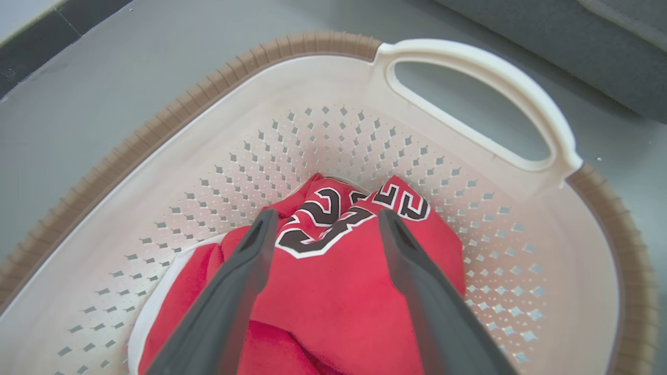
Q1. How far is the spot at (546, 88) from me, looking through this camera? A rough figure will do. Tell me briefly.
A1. It's roughly 331 millimetres from the lens.

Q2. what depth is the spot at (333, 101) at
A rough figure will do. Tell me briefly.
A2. Its depth is about 175 millimetres.

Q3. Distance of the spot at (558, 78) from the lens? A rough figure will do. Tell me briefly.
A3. Roughly 337 millimetres from the viewpoint.

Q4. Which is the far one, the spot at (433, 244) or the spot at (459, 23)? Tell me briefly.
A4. The farther one is the spot at (459, 23).

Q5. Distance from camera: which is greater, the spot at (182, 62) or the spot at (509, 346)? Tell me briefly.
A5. Farther: the spot at (182, 62)

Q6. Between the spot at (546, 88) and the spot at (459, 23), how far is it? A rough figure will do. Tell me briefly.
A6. approx 158 millimetres

